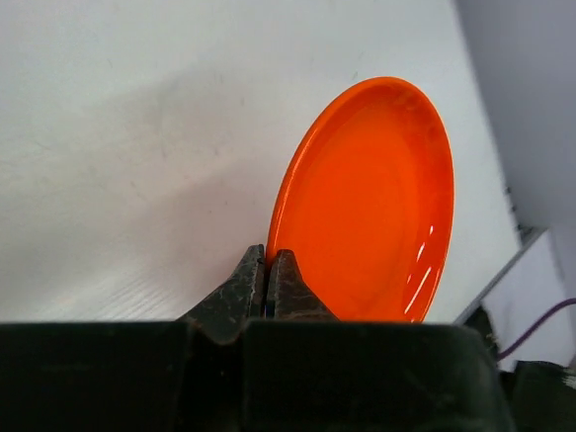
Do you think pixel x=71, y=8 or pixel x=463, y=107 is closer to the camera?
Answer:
pixel x=71, y=8
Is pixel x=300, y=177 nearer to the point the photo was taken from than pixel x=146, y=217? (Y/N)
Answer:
Y.
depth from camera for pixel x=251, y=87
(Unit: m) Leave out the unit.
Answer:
0.296
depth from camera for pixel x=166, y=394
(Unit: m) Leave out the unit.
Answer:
0.036
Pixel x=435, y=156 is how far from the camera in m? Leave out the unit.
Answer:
0.213
